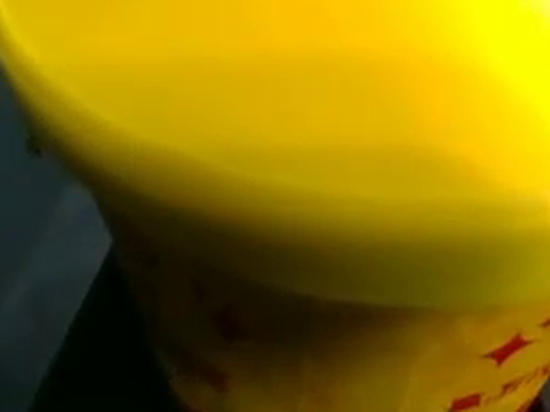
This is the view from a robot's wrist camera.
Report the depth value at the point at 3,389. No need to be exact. Close to 25 cm.
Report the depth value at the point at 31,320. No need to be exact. Close to 26 cm.
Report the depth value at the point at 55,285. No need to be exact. Close to 27 cm.
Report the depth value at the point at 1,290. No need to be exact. Close to 27 cm.
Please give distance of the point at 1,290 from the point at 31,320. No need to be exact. About 2 cm apart.
